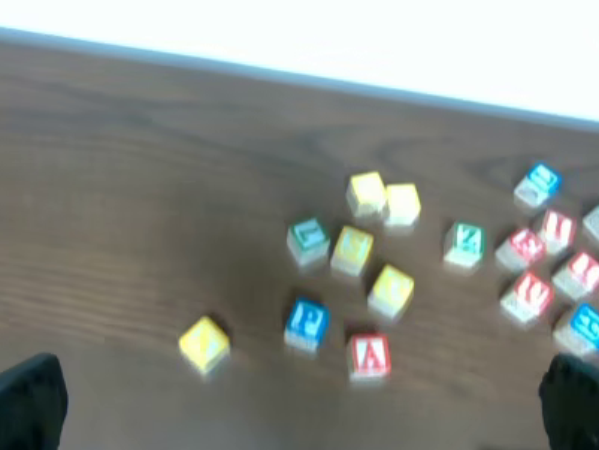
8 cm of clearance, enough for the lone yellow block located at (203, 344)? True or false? True.
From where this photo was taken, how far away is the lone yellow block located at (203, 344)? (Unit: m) Somewhere near 0.389 m.
